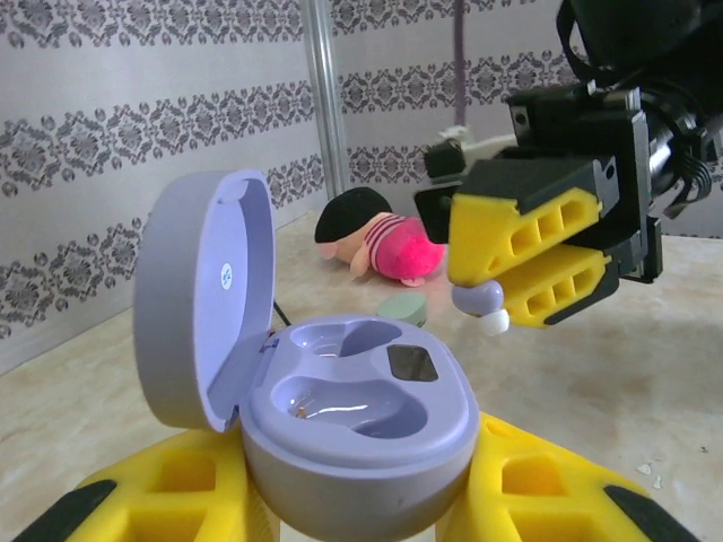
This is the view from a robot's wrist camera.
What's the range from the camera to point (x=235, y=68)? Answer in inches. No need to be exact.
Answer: Approx. 26 inches
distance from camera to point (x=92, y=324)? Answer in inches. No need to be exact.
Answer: Approx. 21 inches
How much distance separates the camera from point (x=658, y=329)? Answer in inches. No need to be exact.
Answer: Approx. 16 inches
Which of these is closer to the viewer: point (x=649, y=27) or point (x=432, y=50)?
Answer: Point (x=649, y=27)
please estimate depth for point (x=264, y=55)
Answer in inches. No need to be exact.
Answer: Approx. 28 inches
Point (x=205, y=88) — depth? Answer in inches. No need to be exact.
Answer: Approx. 25 inches
